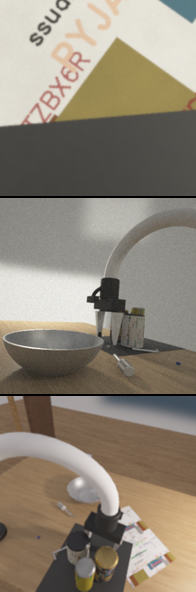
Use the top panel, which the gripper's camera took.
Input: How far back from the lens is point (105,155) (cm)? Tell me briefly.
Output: Point (105,155) appears at a camera distance of 13.3 centimetres.
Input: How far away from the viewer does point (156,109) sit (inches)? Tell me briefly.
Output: Measured from the camera, point (156,109) is 5.4 inches away.
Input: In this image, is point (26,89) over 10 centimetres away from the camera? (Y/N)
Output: Y.
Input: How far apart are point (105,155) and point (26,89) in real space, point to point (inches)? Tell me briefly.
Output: The Euclidean distance from point (105,155) to point (26,89) measures 1.5 inches.
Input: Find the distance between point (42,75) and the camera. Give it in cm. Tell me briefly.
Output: The distance between the lens and point (42,75) is 13.4 centimetres.
